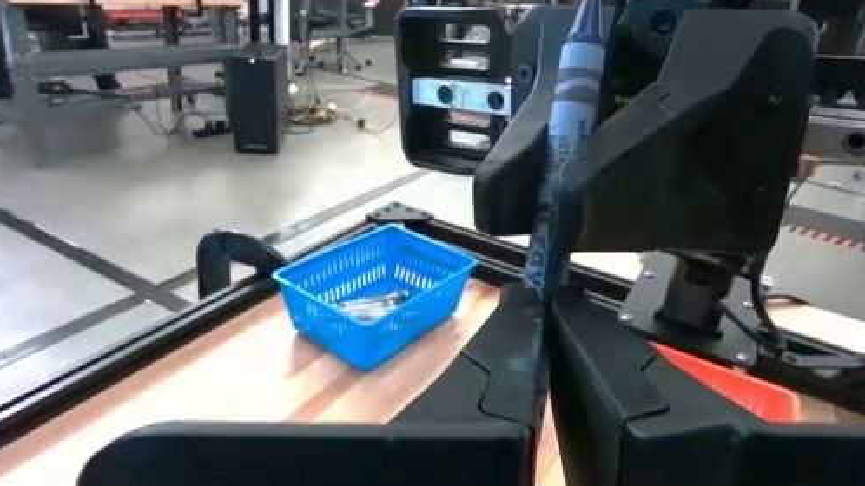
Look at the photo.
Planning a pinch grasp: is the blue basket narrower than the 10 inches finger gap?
Yes

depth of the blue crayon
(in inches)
4.5 inches

